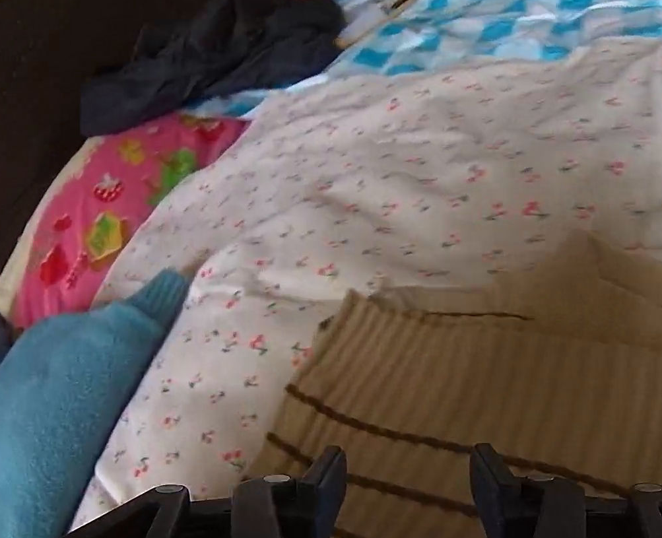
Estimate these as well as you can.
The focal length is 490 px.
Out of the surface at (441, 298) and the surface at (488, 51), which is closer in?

That's the surface at (441, 298).

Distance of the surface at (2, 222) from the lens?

Estimated at 800 mm.

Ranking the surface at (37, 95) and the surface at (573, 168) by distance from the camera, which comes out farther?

The surface at (37, 95).

